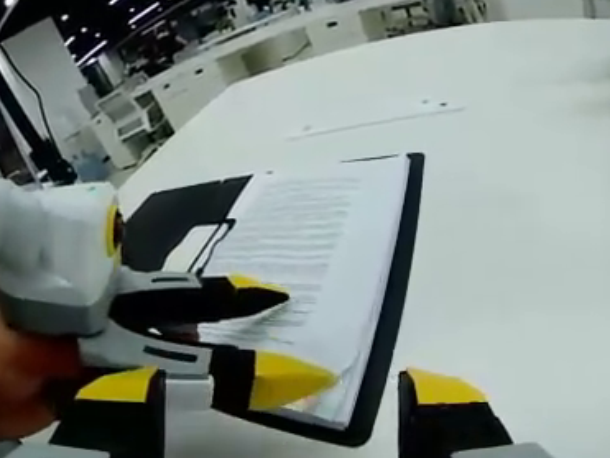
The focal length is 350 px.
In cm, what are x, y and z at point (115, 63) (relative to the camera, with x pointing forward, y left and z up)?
(430.5, 284.2, 256.5)

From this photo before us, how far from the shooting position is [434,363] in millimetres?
204

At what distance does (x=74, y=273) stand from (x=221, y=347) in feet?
0.265

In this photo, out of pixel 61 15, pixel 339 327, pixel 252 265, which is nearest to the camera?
pixel 339 327

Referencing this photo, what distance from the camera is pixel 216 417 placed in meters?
0.224

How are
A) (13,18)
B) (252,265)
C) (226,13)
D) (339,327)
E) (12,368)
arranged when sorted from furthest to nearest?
1. (226,13)
2. (13,18)
3. (252,265)
4. (339,327)
5. (12,368)

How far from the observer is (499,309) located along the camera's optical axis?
213 millimetres

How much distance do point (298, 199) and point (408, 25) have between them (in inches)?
195.50

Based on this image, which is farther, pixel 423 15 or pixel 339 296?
pixel 423 15

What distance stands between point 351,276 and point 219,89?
2623 mm

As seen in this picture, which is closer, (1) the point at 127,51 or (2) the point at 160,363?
(2) the point at 160,363

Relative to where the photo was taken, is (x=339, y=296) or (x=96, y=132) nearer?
(x=339, y=296)

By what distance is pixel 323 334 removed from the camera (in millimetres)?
243

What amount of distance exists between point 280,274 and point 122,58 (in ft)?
18.151

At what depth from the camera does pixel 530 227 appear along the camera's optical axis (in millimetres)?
253

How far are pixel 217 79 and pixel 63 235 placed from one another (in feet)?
8.823

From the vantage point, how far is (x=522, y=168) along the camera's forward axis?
1.010ft

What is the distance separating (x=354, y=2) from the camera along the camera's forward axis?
2433 mm

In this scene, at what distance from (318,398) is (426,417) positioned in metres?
0.147

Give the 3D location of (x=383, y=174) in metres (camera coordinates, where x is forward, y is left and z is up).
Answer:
(0.372, -0.087, 0.059)

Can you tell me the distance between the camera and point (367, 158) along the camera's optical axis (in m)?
0.423

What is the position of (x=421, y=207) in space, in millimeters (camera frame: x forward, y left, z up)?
(322, -113, 20)

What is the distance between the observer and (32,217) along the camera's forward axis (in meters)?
0.118
